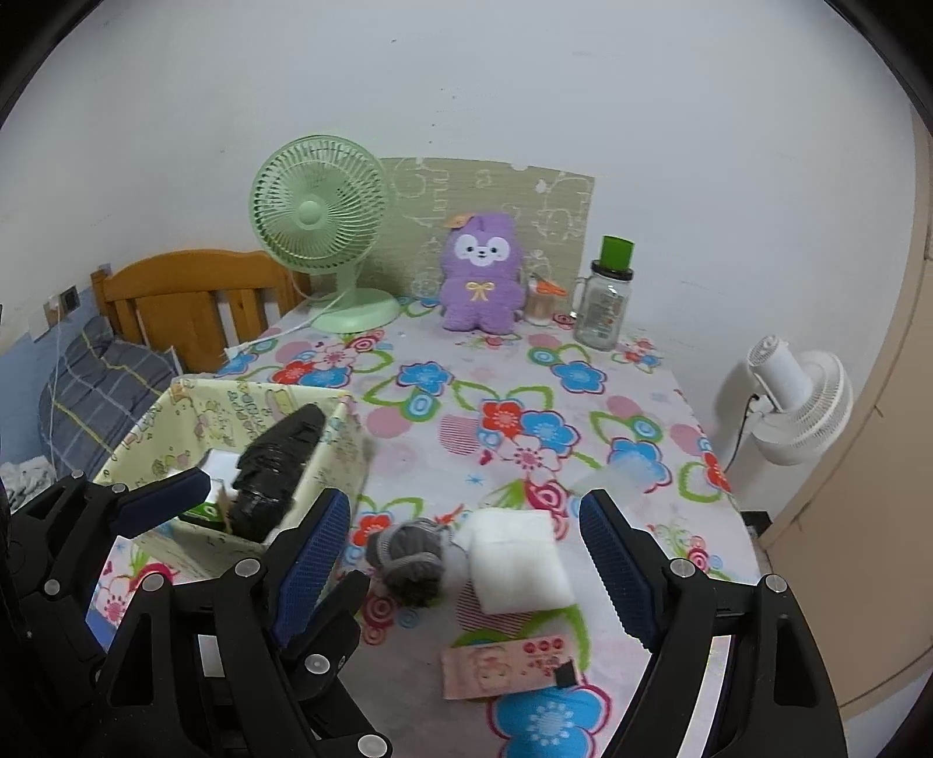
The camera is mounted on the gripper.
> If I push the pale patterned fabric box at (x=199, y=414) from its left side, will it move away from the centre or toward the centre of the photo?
toward the centre
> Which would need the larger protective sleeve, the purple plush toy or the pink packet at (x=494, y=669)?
the purple plush toy
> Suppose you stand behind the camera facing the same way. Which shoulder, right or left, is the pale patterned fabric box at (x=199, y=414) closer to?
left
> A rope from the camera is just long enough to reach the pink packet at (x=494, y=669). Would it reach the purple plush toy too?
no
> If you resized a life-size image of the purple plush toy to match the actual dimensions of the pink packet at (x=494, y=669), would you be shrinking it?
yes
